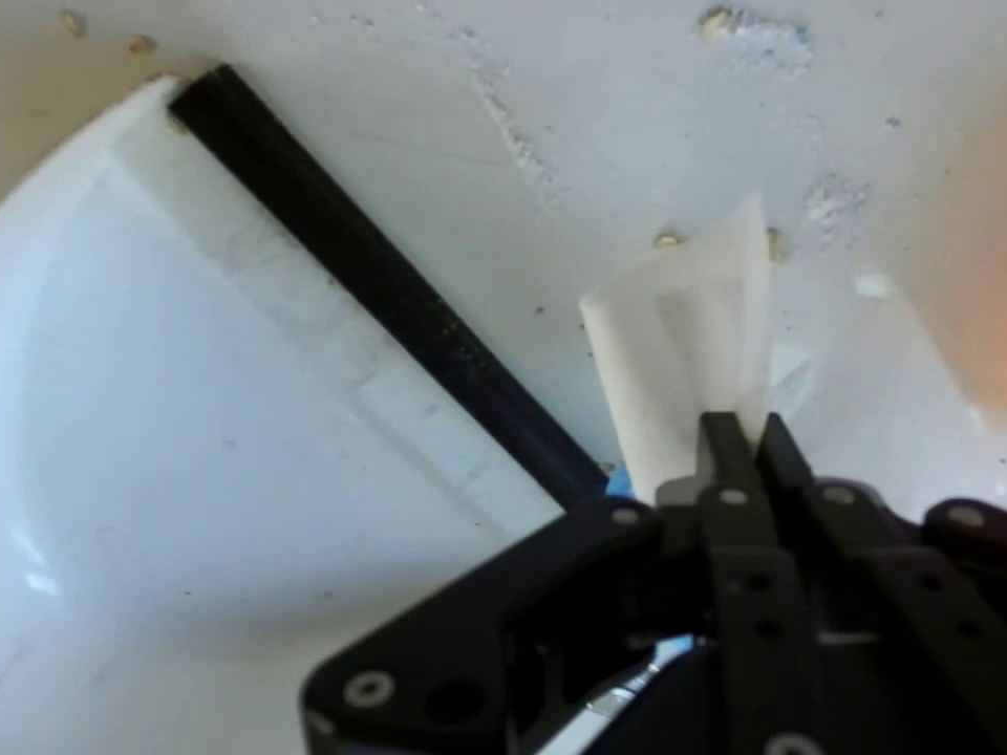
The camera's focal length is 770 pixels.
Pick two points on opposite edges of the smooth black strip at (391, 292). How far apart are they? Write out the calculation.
True span ~ 1.8 cm
Endpoints: (370, 313), (415, 270)
Span in pixels = sqrt((415 - 370)**2 + (313 - 270)**2) = 62 px
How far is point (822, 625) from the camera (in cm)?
11.4
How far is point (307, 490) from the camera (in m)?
0.262
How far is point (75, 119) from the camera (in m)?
0.206
